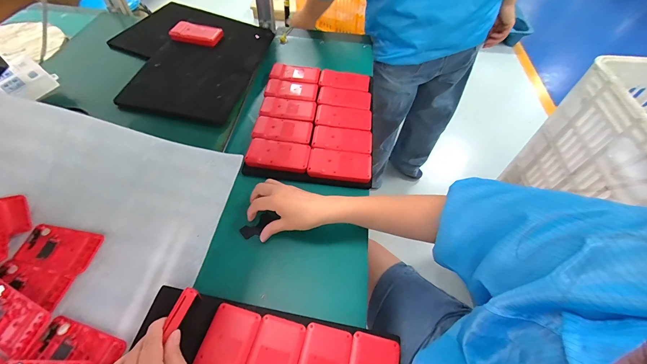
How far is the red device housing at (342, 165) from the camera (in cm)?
54.5
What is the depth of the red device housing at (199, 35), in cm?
72.8
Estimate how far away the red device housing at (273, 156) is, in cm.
55.9
